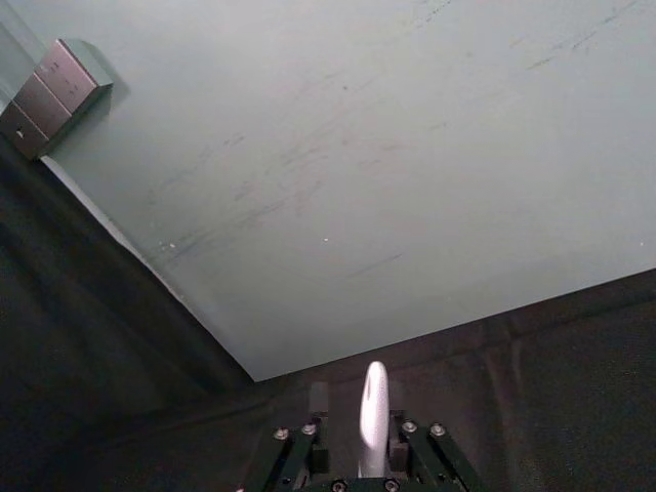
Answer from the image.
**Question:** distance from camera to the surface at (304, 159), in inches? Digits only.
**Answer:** 27.6

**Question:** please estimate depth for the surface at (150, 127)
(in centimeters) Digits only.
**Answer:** 74.3

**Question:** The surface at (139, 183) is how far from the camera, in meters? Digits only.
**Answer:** 0.818

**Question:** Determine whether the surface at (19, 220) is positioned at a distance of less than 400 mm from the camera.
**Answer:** No

